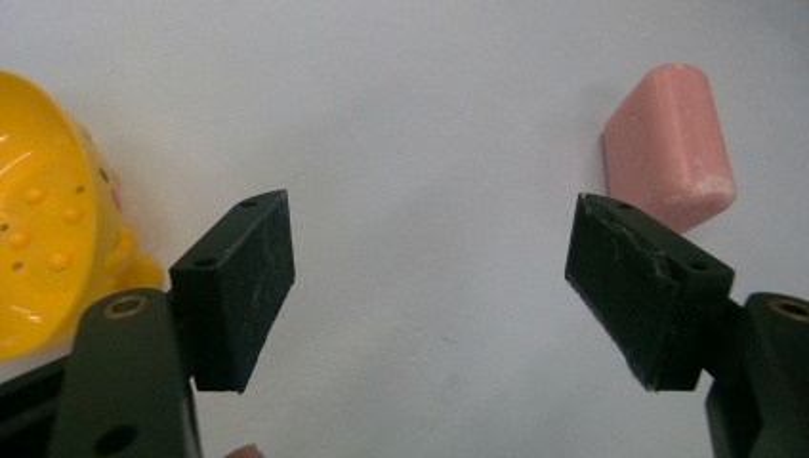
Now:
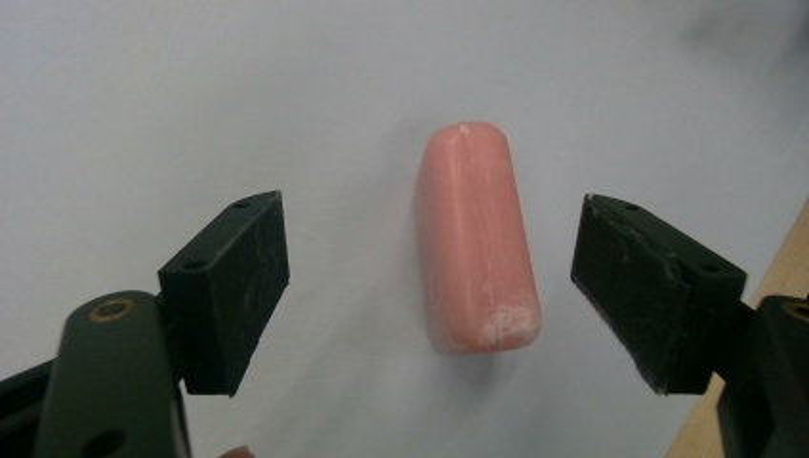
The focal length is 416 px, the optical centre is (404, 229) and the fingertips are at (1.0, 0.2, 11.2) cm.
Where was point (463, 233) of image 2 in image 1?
[678, 128]
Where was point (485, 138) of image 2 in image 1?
[693, 74]
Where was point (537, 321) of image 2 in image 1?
[734, 189]
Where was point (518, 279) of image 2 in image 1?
[720, 161]
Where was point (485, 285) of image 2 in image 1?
[697, 160]
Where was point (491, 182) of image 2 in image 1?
[698, 101]
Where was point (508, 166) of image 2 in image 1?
[709, 95]
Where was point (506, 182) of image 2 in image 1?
[708, 104]
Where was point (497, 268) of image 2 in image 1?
[705, 150]
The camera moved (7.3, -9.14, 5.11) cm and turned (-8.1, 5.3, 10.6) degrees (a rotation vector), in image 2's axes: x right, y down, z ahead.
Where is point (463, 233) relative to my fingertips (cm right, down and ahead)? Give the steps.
Match in image 1: (678, 128)
Lens distortion: small
Corrected for the turn = (678, 128) rotated by (8.1, -5.3, -10.6) degrees = (611, 24)
Parallax in y = 24 - 233 = -209 px
Pixels from centre = 24 - 229 = -205 px
Depth = (focal length * move down - pixels from centre * move ahead) / parallax = (416 * (-9.14) - (-205) * 5.11) / (-209) = (-3802.24 - (-1047.55)) / (-209) = -2754.69 / (-209) = 13.2 cm
Right of the camera = (x - centre x) * depth / focal length = (463 - 404) * 13.2 / 416 = 1.9 cm
Down from the camera = (y - centre y) * depth / focal length = (233 - 229) * 13.2 / 416 = 0.1 cm
Offset = (right, down, depth) - fingertips = (1.9, 0.1, 13.2) - (1.0, 0.2, 11.2) = (0.9, -0.1, 2.0) cm
Between the fingers? no
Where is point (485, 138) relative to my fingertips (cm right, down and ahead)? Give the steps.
Match in image 1: (693, 74)
Lens distortion: small
Corrected for the turn = (693, 74) rotated by (8.1, -5.3, -10.6) degrees = (619, -35)
Parallax in y = -35 - 138 = -173 px
Pixels from centre = -35 - 229 = -264 px
Depth = (focal length * move down - pixels from centre * move ahead) / parallax = (416 * (-9.14) - (-264) * 5.11) / (-173) = (-3802.24 - (-1349.04)) / (-173) = -2453.2 / (-173) = 14.2 cm
Right of the camera = (x - centre x) * depth / focal length = (485 - 404) * 14.2 / 416 = 2.8 cm
Down from the camera = (y - centre y) * depth / focal length = (138 - 229) * 14.2 / 416 = -3.1 cm
Offset = (right, down, depth) - fingertips = (2.8, -3.1, 14.2) - (1.0, 0.2, 11.2) = (1.8, -3.3, 3.0) cm
Between the fingers? no
